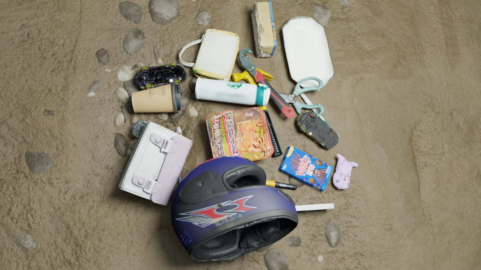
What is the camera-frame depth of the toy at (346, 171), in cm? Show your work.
Edge pixels: (347, 160), (335, 187)
Real span across the line of sight ≈ 9.5 cm
Span in pixels = √((347 - 335)² + (187 - 160)²) = 30 px
Focal length ≈ 340 px
Distance from the camera = focal length · real span / span in pixels = 340 · 9.5 / 30 = 107.7 cm
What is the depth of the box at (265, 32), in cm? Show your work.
Edge pixels: (261, 2), (266, 57)
Real span across the line of sight ≈ 18.4 cm
Span in pixels = √((266 - 261)² + (57 - 2)²) = 55 px
Distance from the camera = focal length · real span / span in pixels = 340 · 18.4 / 55 = 113.7 cm
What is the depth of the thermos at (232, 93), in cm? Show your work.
Edge pixels: (194, 88), (270, 96)
Real span across the line of sight ≈ 23.1 cm
Span in pixels = √((270 - 194)² + (96 - 88)²) = 76 px
Distance from the camera = focal length · real span / span in pixels = 340 · 23.1 / 76 = 103.3 cm
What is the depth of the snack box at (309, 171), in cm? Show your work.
Edge pixels: (283, 157), (328, 179)
Real span across the line of sight ≈ 15.9 cm
Span in pixels = √((328 - 283)² + (179 - 157)²) = 50 px
Distance from the camera = focal length · real span / span in pixels = 340 · 15.9 / 50 = 108.1 cm
